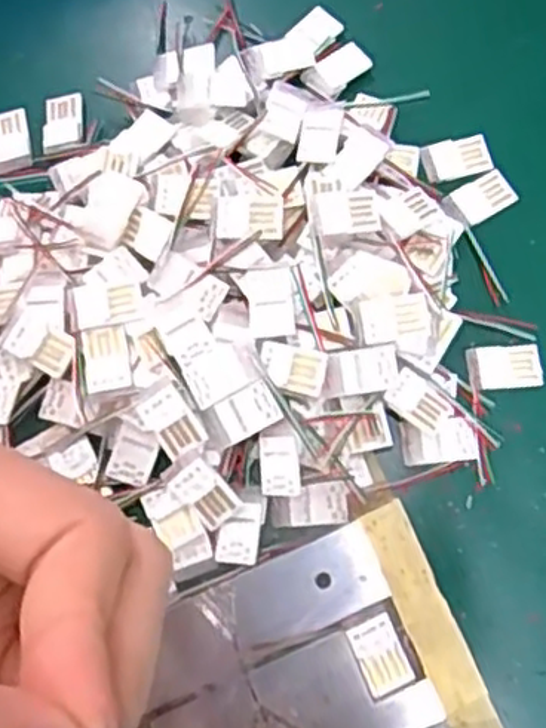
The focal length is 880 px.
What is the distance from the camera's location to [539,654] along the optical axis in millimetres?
226

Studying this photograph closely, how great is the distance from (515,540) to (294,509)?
5.8cm

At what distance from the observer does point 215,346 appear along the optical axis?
0.23 m

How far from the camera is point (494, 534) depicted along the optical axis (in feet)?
0.77

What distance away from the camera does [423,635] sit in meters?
0.22

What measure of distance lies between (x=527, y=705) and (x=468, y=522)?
4.5 cm

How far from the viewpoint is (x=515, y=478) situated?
0.23 metres

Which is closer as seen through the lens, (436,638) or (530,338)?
(436,638)

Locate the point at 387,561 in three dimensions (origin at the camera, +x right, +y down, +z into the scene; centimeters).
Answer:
(2.9, 4.8, 22.4)

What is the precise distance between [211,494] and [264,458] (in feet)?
0.05

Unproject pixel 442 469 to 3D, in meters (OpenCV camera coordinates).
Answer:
(0.045, 0.028, 0.236)

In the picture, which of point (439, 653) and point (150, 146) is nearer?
point (439, 653)

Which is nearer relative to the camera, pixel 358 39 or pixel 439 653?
pixel 439 653

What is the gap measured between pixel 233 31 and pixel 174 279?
0.09 metres

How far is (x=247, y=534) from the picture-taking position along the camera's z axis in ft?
0.77

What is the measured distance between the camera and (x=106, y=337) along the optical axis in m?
0.24

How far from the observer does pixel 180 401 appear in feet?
0.75

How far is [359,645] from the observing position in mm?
221

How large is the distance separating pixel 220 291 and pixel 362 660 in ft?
0.32

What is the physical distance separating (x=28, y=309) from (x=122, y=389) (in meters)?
0.04

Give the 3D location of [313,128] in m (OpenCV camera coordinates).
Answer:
(0.012, -0.069, 0.251)
